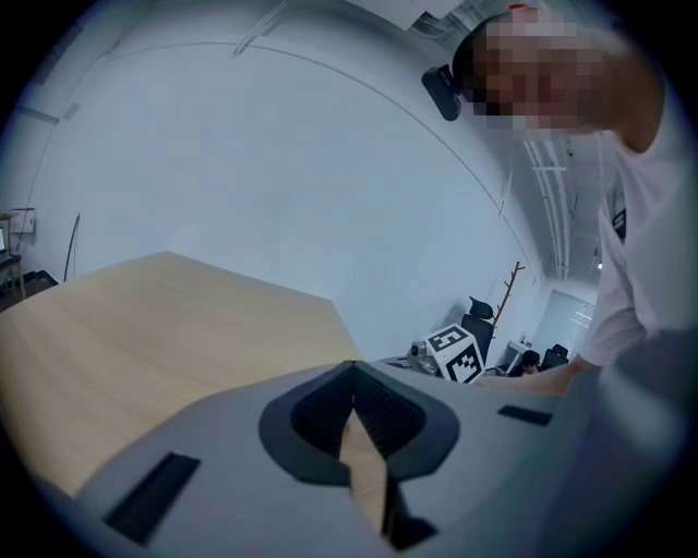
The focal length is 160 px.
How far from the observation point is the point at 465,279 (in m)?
1.32

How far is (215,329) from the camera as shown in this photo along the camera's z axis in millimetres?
354

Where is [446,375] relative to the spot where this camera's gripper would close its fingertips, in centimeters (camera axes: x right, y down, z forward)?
(12.1, 7.6, 7.2)

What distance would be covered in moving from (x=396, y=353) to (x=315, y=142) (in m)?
1.57

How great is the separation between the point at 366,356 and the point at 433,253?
92.6 centimetres

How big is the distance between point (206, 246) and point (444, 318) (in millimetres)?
1820

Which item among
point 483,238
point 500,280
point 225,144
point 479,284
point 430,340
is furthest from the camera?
point 500,280

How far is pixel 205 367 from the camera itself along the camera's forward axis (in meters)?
0.24

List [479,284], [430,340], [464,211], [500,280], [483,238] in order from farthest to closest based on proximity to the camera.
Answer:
[500,280] → [479,284] → [483,238] → [464,211] → [430,340]

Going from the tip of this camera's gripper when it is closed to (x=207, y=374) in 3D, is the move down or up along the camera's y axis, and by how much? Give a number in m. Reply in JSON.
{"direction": "down", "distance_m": 0.132}

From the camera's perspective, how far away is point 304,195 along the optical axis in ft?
2.56

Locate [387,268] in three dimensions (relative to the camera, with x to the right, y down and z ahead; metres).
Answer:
(0.244, -0.063, 1.037)

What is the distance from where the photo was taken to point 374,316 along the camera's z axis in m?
1.11

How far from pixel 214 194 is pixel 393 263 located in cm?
108.5

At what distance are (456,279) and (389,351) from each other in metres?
0.83

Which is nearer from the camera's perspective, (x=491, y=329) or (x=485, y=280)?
(x=491, y=329)

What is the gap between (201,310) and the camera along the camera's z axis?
390 millimetres

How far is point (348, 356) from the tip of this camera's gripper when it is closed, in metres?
0.46

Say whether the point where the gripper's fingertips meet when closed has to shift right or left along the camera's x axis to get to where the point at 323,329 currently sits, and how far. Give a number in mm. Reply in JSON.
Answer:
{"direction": "left", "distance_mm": 111}

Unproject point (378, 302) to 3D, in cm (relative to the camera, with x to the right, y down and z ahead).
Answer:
(19.7, 16.1, 108.5)

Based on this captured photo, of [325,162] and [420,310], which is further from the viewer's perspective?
[420,310]

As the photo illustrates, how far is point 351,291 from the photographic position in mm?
1003

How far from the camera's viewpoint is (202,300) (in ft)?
1.42

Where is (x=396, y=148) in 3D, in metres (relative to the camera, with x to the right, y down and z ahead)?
(0.288, -0.801, 0.840)

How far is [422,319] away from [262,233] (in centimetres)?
129.3

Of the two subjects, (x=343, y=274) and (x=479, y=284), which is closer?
(x=343, y=274)

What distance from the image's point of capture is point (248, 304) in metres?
0.55
